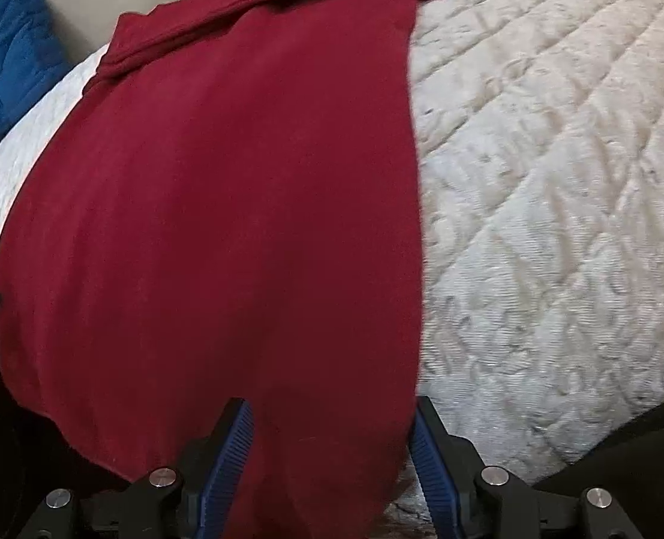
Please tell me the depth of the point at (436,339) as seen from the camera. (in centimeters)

Approximately 11.4 centimeters.

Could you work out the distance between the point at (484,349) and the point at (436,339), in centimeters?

Around 1.6 centimeters.

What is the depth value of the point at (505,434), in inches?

It's 4.3 inches away.

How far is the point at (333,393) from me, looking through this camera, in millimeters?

Roughly 107 millimeters.

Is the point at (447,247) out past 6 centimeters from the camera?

yes

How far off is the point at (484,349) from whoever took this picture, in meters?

Maybe 0.109 meters.

